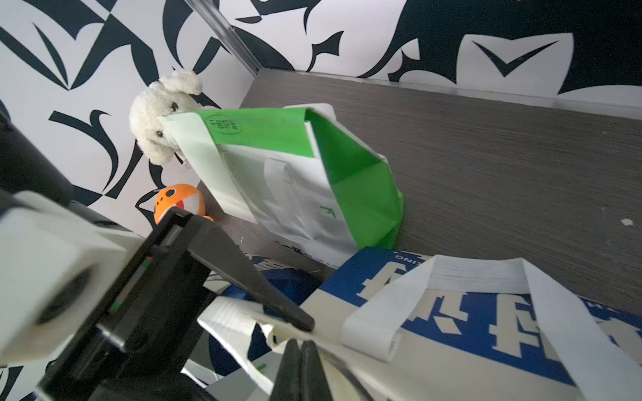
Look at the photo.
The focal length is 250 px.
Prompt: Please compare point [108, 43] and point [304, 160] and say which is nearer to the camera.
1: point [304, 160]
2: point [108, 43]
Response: 1

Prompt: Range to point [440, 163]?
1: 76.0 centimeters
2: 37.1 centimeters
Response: 2

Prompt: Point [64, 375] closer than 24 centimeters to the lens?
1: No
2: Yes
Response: 2

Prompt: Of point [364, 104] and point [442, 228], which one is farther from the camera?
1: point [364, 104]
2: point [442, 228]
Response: 1

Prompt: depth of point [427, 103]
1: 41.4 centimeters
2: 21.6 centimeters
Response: 1

